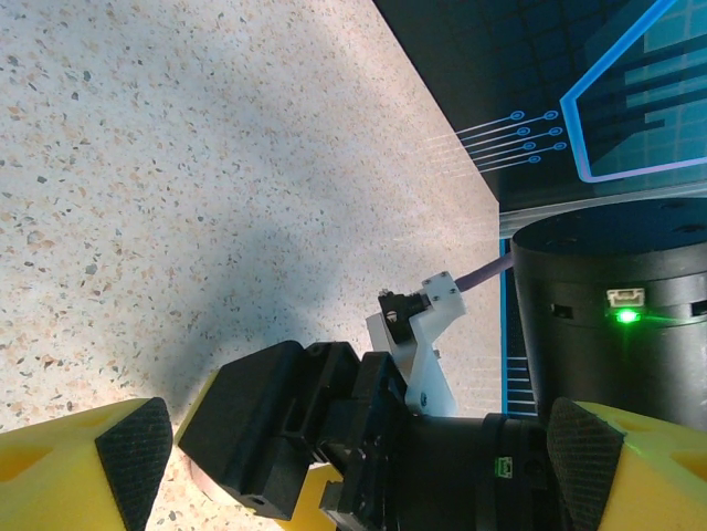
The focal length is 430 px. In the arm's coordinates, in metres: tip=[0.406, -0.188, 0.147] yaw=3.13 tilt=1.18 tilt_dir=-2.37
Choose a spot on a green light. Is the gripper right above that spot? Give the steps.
Green light: pixel (626, 316)
Going straight down, the gripper lands at: (54, 397)
Gap right in the picture ≈ 0.032 m
Gap up in the picture ≈ 0.023 m
Picture right, in the arm's axes = (cos(yaw), sin(yaw)) = (cos(3.13), sin(3.13)) = (-1.000, 0.012)
Picture up, in the arm's axes = (-sin(yaw), cos(yaw)) = (-0.012, -1.000)
Move = gap right × picture right + gap up × picture up = 0.032 × (-1.000, 0.012) + 0.023 × (-0.012, -1.000) = (-0.032, -0.023) m
Goal = tip + move = (0.406, -0.188) + (-0.032, -0.023) = (0.374, -0.211) m
Distance to move = √((-0.032)² + (-0.023)²) = 0.039 m
Lined up (within 0.02 m)? 0.039 ≥ 0.02, so no
